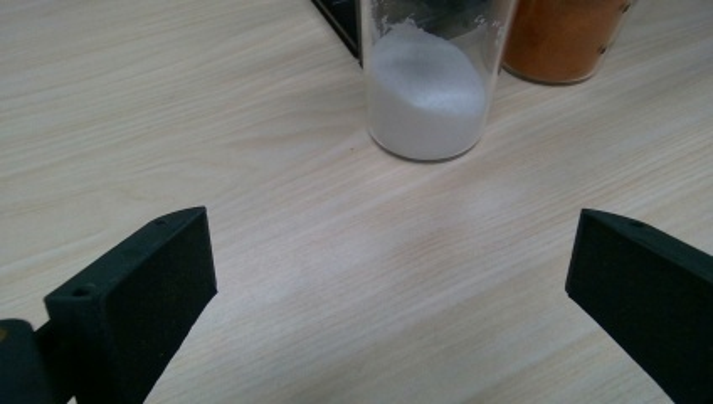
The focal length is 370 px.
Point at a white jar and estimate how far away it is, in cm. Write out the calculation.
Position in the image: (429, 93)
Endpoints: (367, 80), (495, 80)
Span in the image = 495 - 367 = 128 px
Actual span ≈ 7.2 cm
Distance = focal length · actual span / span in the image = 370 · 7.2 / 128 = 20.8 cm
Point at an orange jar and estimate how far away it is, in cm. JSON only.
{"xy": [562, 39], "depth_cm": 23.9}
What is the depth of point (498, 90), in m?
0.262
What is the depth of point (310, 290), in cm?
17.6
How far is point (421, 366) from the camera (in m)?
0.152
